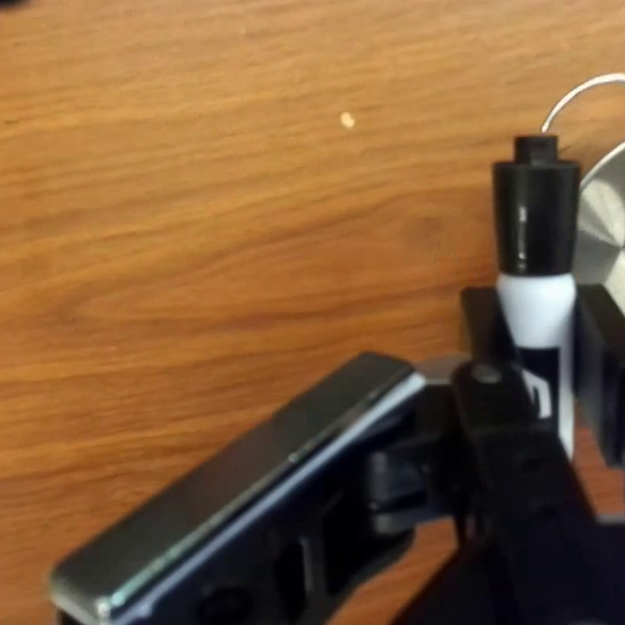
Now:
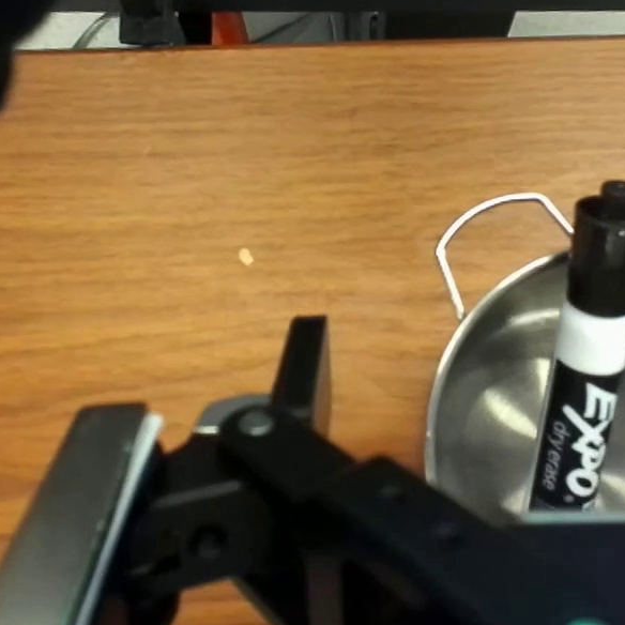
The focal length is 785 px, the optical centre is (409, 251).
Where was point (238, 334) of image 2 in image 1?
[349, 188]
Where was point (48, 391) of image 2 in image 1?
[206, 253]
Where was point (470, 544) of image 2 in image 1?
on the gripper
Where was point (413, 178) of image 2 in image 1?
[484, 29]
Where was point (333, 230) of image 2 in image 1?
[420, 87]
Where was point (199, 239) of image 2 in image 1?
[306, 109]
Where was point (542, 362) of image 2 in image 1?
[608, 188]
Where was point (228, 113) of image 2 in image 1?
out of view
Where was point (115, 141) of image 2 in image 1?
[211, 25]
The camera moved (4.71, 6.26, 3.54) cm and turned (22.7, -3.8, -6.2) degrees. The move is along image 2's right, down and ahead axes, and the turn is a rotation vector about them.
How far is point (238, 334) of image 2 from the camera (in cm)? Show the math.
Match in image 1: (349, 188)
Lens distortion: small
With the camera's turn undone = (349, 188) rotated by (-22.7, 3.8, 6.2) degrees = (390, 503)
Disparity in y = 503 − 334 = 169 px
Pixels from centre = 503 − 251 = 252 px
Depth = (focal length × move down − pixels from centre × move ahead) / disparity = (785 × 6.26 − 252 × 3.54) / 169 = (4914.1 − 892.08) / 169 = 4022.02 / 169 = 23.8 cm
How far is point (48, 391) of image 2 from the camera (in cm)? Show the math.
Match in image 1: (206, 253)
Lens distortion: small
With the camera's turn undone = (206, 253) rotated by (-22.7, 3.8, 6.2) degrees = (231, 557)
Disparity in x = 231 − 48 = 183 px
Pixels from centre = 231 − 409 = -178 px
Depth = (focal length × move right − pixels from centre × move ahead) / disparity = (785 × 4.71 − (-178) × 3.54) / 183 = (3697.35 − (-630.12)) / 183 = 4327.47 / 183 = 23.6 cm
